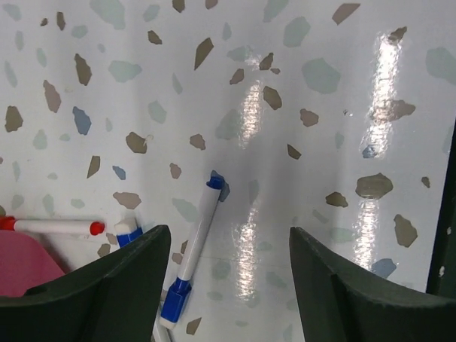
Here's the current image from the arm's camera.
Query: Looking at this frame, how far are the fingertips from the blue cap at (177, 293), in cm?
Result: 7.5 centimetres
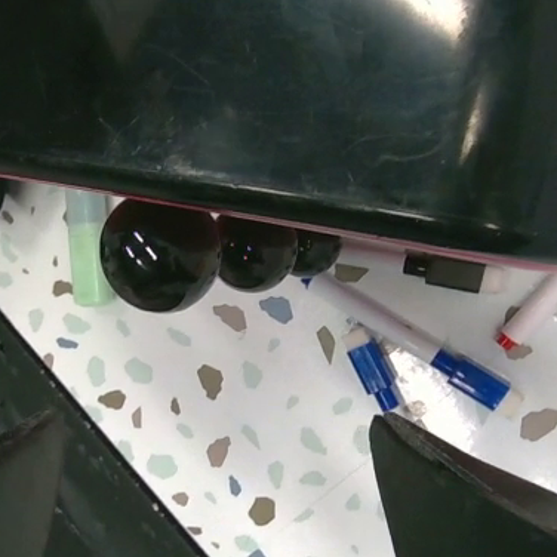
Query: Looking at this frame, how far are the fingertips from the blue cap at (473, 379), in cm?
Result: 15.1 centimetres
